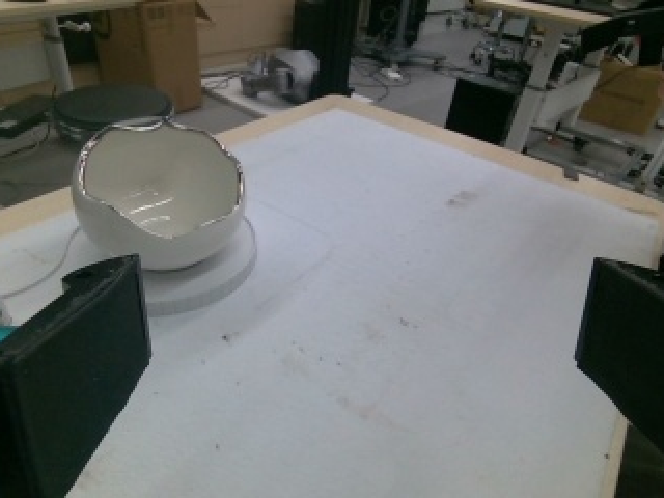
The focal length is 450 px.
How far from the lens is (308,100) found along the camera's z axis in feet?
8.307

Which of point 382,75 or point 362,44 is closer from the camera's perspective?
point 382,75

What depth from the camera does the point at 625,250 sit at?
511 millimetres

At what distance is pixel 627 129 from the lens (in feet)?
9.169

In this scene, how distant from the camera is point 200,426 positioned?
0.284m

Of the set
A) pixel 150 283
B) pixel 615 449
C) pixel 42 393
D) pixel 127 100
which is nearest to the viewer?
pixel 42 393

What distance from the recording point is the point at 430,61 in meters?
3.731

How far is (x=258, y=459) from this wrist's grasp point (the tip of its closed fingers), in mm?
205

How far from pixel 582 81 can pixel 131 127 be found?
2580 mm

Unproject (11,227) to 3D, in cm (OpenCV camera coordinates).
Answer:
(-33.0, -2.2, 45.0)

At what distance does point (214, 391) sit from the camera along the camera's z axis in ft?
1.002

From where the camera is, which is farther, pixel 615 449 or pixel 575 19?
pixel 575 19

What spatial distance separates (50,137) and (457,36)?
3.938 meters

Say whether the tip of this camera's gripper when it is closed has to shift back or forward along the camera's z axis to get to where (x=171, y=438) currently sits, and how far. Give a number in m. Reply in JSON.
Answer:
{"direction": "forward", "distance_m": 0.162}

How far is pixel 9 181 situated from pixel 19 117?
54.3cm

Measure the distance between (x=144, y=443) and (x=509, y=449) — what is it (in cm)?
23.3

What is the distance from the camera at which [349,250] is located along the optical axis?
17.86 inches

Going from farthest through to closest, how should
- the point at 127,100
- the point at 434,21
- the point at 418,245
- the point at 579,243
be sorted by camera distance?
the point at 434,21 → the point at 127,100 → the point at 579,243 → the point at 418,245

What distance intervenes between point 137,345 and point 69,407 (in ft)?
0.066

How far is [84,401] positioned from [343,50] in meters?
1.610

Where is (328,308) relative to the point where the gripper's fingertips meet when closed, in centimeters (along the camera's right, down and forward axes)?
(-0.9, 4.3, 26.9)

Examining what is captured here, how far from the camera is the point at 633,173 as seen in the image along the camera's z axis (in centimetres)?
220.9

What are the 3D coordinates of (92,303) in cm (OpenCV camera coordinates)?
(-3.7, 0.8, 6.8)

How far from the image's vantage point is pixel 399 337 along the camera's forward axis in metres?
0.366

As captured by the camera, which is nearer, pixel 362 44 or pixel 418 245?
pixel 418 245

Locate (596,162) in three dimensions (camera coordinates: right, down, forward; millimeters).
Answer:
(1386, -452, 2396)

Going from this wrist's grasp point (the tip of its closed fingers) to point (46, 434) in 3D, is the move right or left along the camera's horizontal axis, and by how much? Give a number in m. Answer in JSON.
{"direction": "left", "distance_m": 0.043}
